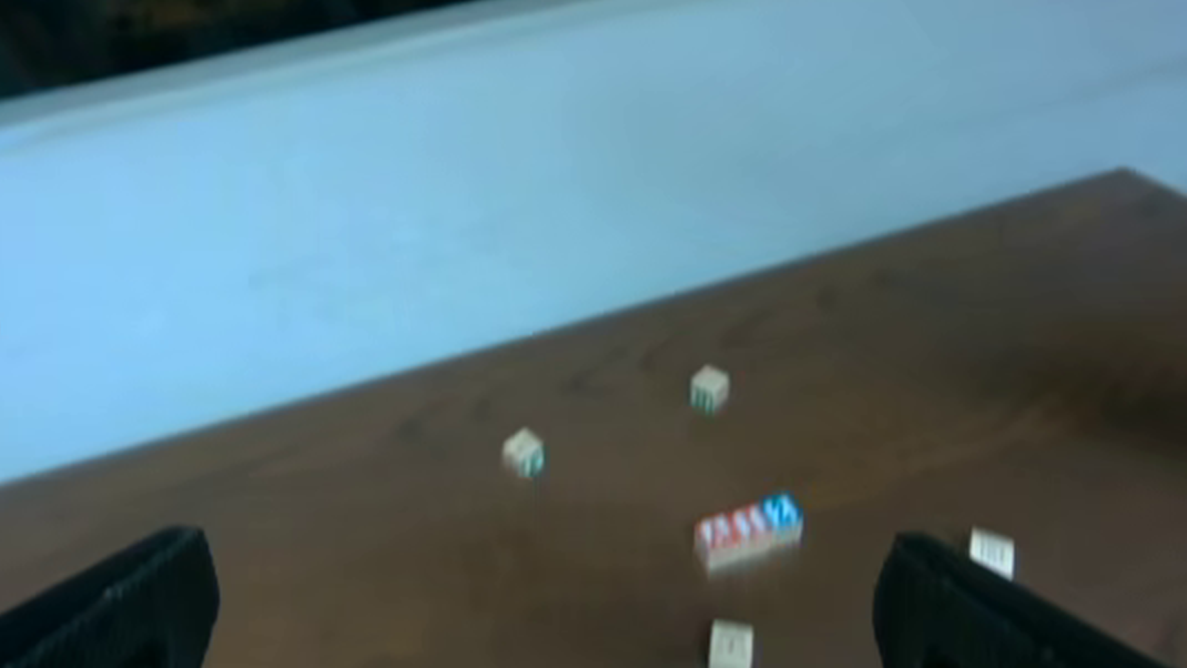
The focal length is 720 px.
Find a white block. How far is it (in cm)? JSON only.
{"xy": [992, 542], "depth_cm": 58.6}
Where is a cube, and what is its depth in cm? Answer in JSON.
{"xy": [757, 529], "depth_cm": 62.5}
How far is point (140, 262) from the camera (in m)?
0.762
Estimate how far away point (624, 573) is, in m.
0.641
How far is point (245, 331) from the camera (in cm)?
83.5
